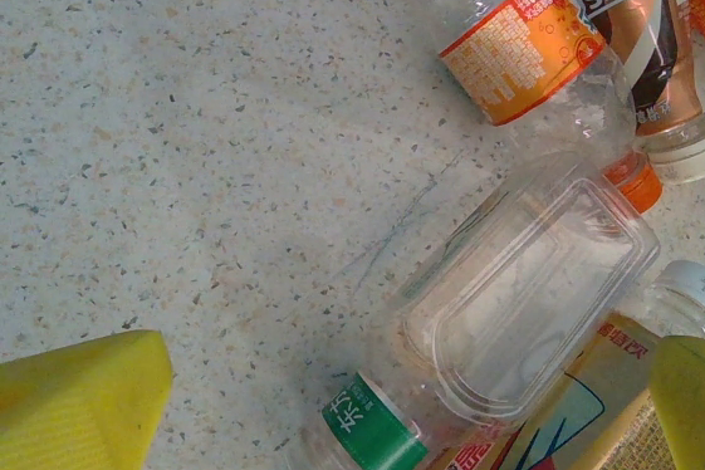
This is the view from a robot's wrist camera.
Prompt: The plastic bottles at [527, 293] — left of the gripper or not? Answer in JSON.
Response: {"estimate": false}

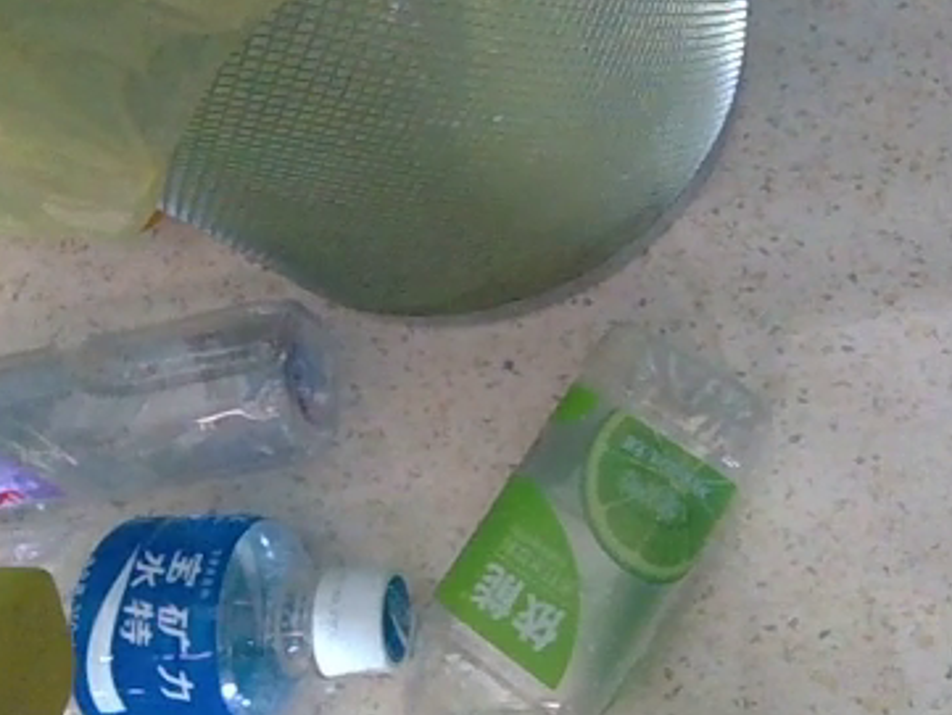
Prompt: The blue-labelled bottle at [201, 623] — left of the gripper or not? Answer in JSON.
Response: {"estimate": true}

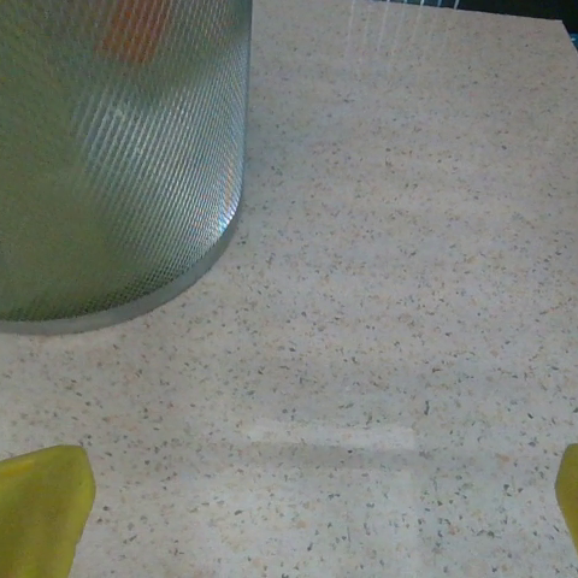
Prompt: The bin at [74, 157] — left of the gripper or not? Answer in JSON.
Response: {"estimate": true}

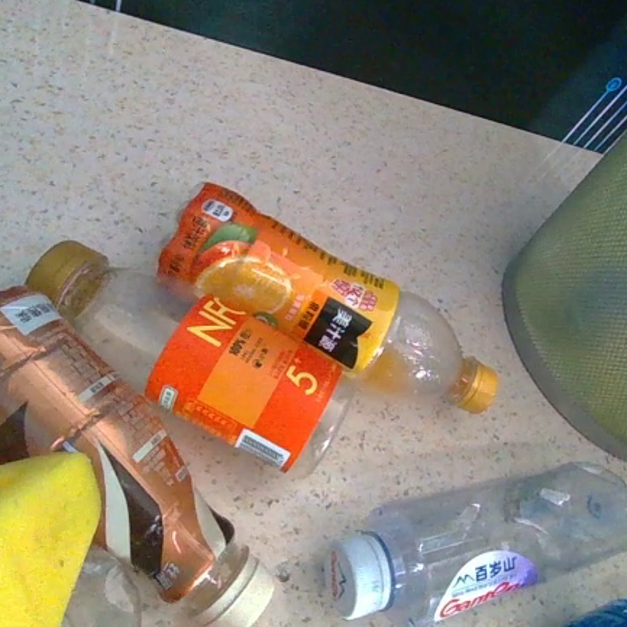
Prompt: The orange-labelled bottle at [255, 381] — left of the gripper or not? Answer in JSON.
Response: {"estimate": true}

